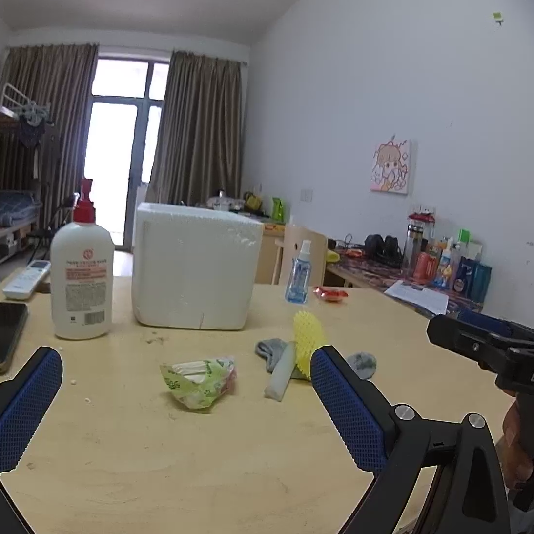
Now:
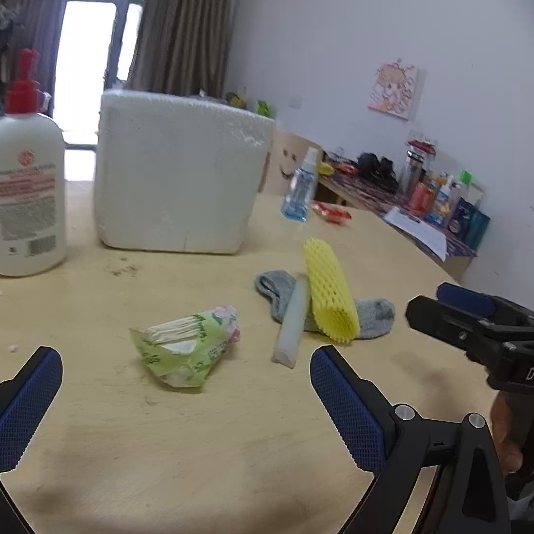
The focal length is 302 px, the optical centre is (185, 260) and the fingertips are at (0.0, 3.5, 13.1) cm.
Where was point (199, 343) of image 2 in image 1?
[207, 377]
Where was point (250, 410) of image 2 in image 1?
[245, 425]
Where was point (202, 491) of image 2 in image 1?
[207, 473]
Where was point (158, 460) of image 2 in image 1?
[176, 452]
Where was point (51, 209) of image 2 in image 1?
[102, 291]
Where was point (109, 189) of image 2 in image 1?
[144, 281]
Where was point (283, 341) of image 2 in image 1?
[273, 383]
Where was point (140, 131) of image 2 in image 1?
[166, 238]
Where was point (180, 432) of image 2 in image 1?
[193, 436]
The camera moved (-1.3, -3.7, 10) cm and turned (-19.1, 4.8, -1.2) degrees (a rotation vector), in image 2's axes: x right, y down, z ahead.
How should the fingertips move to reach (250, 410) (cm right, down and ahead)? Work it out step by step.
Match in image 1: (245, 425)
Lens distortion: too large to triangulate
Estimated depth: about 18.2 cm
Right of the camera: about 4.4 cm
Down from the camera: about 10.1 cm
Offset = (right, down, depth) - fingertips = (4.4, 10.1, 18.2) - (0.0, 3.5, 13.1) = (4.4, 6.6, 5.1) cm
Would closing now pinch that exact spot? no
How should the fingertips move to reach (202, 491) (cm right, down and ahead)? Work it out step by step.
Match in image 1: (207, 473)
Lens distortion: noticeable, but triangulation still works here
Without the rotation = (207, 473) rotated by (19.1, -4.8, 1.2) degrees = (177, 347)
Disparity in y = 347 - 491 = -144 px
Pixels from centre = 347 - 260 = 87 px
Depth = (focal length * move down - pixels from centre * move ahead) / disparity = (302 * (-3.7) - 87 * 10) / (-144) = (-1117.4 - 870) / (-144) = -1987.4 / (-144) = 13.8 cm
Right of the camera: about 1.0 cm
Down from the camera: about 13.5 cm
Offset = (right, down, depth) - fingertips = (1.0, 13.5, 13.8) - (0.0, 3.5, 13.1) = (1.0, 10.0, 0.7) cm
Would closing now pinch that exact spot? no
